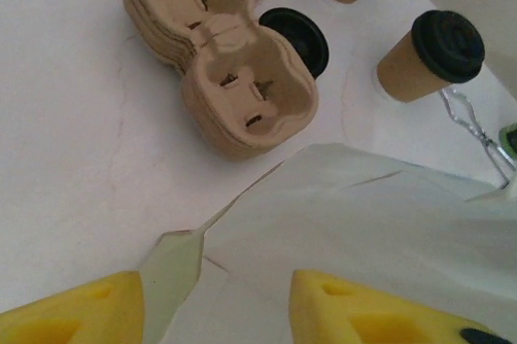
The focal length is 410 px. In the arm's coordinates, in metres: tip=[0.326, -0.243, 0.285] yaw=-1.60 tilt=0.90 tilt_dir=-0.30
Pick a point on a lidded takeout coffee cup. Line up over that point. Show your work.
Lidded takeout coffee cup: at (425, 54)
Going straight down, the gripper lands at: (112, 308)
Gap right in the image ≈ 0.295 m
Gap up in the image ≈ 0.247 m
Image right, in the arm's axes = (cos(yaw), sin(yaw)) = (cos(-1.60), sin(-1.60)) = (-0.029, -1.000)
Image up, in the arm's axes = (-sin(yaw), cos(yaw)) = (1.000, -0.029)
Move = gap right × image right + gap up × image up = 0.295 × (-0.029, -1.000) + 0.247 × (1.000, -0.029) = (0.238, -0.302) m
Target = tip + move = (0.326, -0.243) + (0.238, -0.302) = (0.564, -0.545) m
Length of the move = √(0.238² + (-0.302)²) = 0.385 m
Already lined up (within 0.02 m)? 0.385 ≥ 0.02, so no
